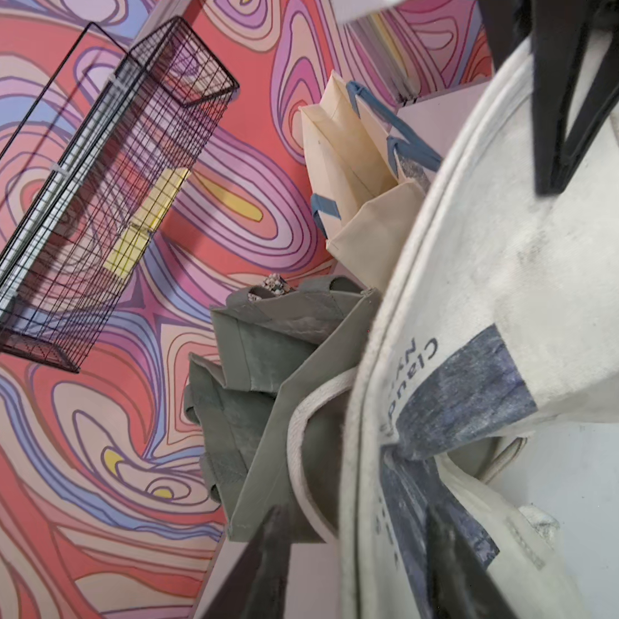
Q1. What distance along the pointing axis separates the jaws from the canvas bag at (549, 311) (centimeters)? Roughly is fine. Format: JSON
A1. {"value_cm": 10}

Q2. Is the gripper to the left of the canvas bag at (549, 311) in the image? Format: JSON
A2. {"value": true}

